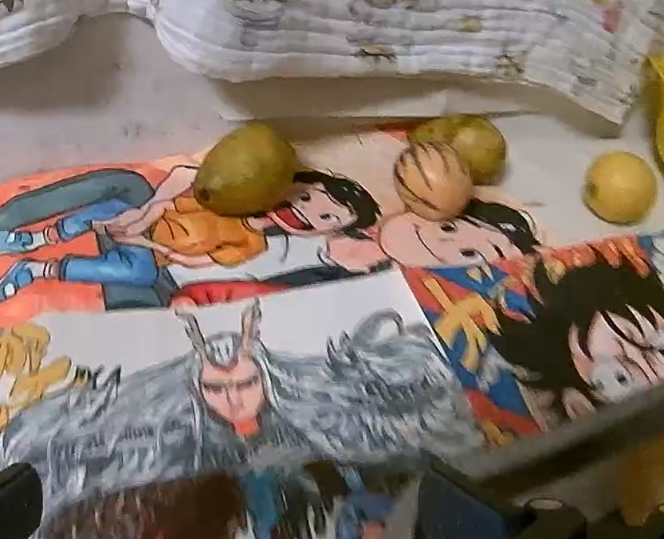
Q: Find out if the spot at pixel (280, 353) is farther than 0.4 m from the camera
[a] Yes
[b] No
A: b
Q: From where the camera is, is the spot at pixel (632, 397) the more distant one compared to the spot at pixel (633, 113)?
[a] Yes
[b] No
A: b
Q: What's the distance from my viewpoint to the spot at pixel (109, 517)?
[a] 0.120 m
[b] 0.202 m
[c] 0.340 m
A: b
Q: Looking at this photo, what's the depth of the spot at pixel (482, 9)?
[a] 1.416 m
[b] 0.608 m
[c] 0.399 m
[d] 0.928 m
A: c
